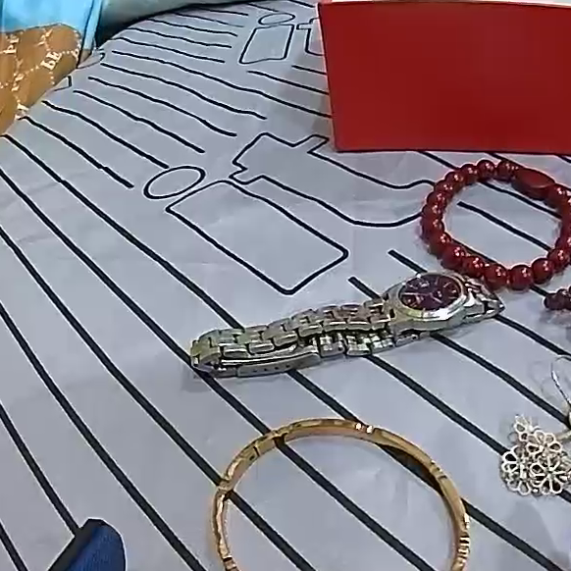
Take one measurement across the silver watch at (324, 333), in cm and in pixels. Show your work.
Actual size ≈ 8.9 cm
Opposite edges: (194, 368), (488, 289)
Size in the image = √((488 - 194)² + (368 - 289)²) = 304 px
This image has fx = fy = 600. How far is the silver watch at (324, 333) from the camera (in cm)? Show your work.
Distance = focal length · actual size / size in the image = 600 · 8.9 / 304 = 17.6 cm
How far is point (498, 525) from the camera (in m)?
0.132
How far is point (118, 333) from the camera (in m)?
0.185
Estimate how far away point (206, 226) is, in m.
0.218
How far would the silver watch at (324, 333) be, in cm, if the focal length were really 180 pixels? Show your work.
Distance = focal length · actual size / size in the image = 180 · 8.9 / 304 = 5.3 cm
